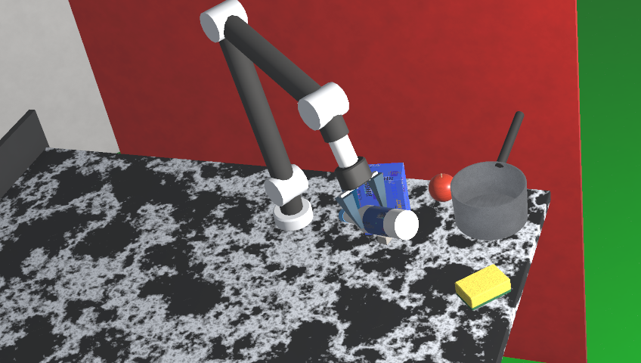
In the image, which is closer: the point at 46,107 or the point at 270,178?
the point at 270,178

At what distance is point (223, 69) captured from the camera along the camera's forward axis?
3.058 metres

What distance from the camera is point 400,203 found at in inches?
95.27

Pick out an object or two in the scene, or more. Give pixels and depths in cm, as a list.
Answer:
- sponge (482, 286): 224.1 cm
- bottle (385, 221): 218.3 cm

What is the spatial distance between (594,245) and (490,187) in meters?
1.343

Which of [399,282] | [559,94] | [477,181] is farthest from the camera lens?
[559,94]

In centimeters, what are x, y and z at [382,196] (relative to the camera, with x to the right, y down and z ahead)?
(13.0, 3.1, 226.8)

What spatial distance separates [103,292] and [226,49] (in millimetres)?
632

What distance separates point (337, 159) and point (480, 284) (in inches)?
15.61

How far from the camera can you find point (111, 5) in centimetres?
305.7

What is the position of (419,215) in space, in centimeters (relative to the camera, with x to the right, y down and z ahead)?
(23.0, 7.8, 251.7)

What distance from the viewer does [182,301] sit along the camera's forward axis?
2.415 metres

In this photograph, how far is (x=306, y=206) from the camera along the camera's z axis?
2.557 m

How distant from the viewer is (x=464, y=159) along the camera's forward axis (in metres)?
2.958

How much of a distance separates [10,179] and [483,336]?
4.603 feet

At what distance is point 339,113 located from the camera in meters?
2.177

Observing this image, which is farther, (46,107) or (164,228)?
(46,107)

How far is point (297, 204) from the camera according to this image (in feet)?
8.302
